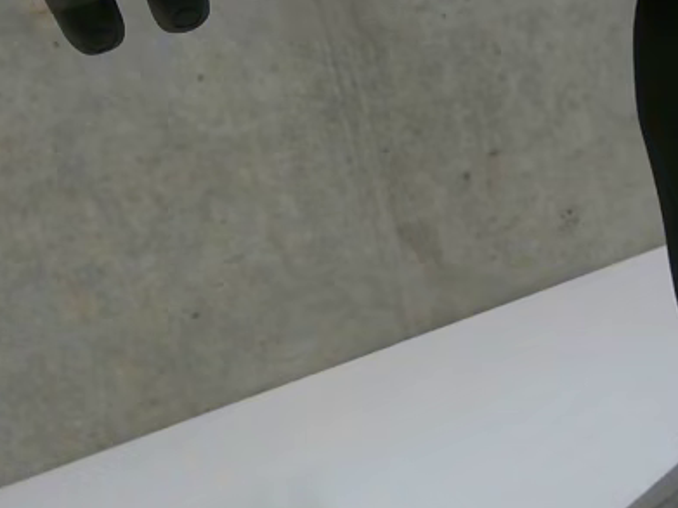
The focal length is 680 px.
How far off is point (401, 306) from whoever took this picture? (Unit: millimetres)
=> Somewhere near 728 mm.
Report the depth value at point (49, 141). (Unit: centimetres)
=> 62.1 cm, roughly.
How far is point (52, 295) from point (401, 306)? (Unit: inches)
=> I get 13.4 in.
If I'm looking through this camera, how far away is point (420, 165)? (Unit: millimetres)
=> Roughly 702 mm.
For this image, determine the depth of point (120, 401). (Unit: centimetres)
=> Depth: 68.2 cm.
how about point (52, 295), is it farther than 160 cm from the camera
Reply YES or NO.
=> NO.
